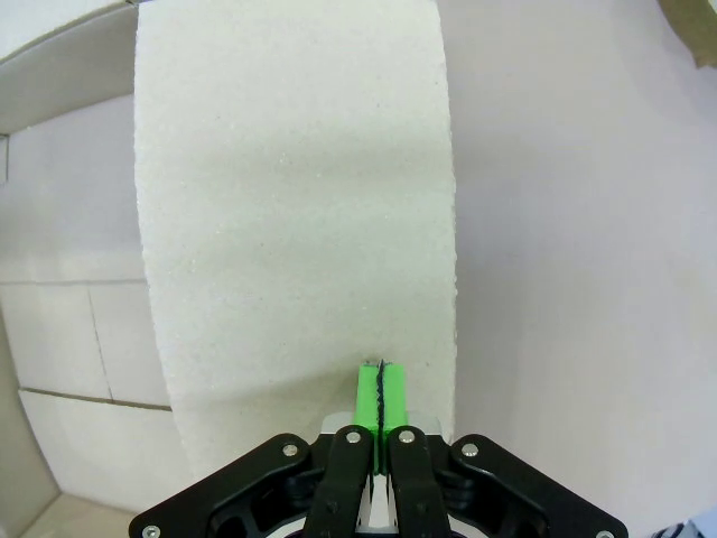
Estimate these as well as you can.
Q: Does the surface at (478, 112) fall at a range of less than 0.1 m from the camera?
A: nope
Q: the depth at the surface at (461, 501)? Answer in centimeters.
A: 9.5 cm
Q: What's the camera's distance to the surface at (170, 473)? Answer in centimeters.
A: 27.4 cm
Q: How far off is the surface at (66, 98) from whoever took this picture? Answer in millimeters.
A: 197 mm
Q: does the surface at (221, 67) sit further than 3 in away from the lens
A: yep
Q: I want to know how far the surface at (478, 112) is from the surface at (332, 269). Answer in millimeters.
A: 146 mm
